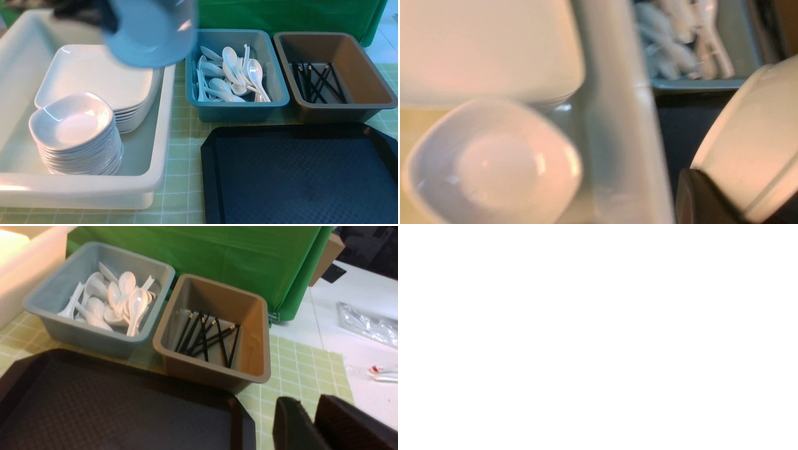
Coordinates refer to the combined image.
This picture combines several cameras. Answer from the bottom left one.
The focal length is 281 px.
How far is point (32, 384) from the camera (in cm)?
49.2
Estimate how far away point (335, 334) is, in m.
0.85
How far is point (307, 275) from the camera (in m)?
0.68
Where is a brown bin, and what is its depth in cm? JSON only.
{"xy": [214, 372], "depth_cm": 51.5}
